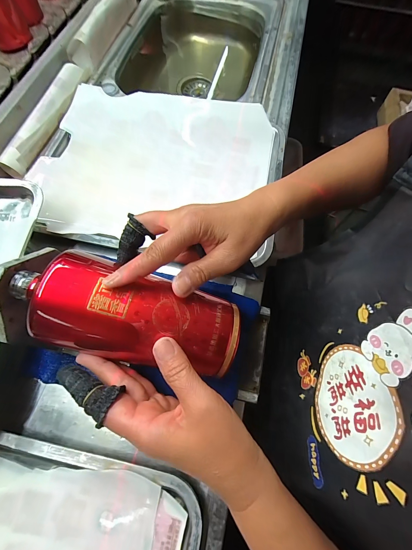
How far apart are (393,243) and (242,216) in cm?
12.4

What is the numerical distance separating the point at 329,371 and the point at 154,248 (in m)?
0.19

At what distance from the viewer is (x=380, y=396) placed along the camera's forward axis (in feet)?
0.57

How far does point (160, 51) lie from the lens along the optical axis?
2.499 feet

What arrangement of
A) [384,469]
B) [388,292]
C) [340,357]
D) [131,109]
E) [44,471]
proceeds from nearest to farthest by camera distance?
[384,469], [388,292], [340,357], [44,471], [131,109]

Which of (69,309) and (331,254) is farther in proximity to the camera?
(331,254)

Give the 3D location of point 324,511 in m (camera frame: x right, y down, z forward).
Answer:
(0.094, 0.188, 0.196)

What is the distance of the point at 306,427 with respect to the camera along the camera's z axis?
232 mm

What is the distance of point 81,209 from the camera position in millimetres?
388

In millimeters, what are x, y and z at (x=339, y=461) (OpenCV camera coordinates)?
(103, 144, 190)

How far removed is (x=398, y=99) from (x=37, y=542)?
1233 millimetres

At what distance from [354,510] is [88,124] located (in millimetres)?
608

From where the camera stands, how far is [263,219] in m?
0.23

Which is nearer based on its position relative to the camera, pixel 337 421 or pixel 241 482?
pixel 241 482

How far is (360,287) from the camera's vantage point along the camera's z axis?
0.22 m

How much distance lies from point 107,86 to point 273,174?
0.41 meters

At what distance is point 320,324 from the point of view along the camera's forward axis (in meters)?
0.26

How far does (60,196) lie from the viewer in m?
0.39

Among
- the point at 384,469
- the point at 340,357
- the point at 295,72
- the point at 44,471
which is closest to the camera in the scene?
the point at 384,469

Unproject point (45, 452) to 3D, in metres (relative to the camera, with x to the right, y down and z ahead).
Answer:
(-0.162, 0.179, 0.249)

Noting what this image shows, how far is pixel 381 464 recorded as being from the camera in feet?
0.53

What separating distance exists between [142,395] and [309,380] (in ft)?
0.54

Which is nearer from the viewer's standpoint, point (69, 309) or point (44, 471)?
point (69, 309)
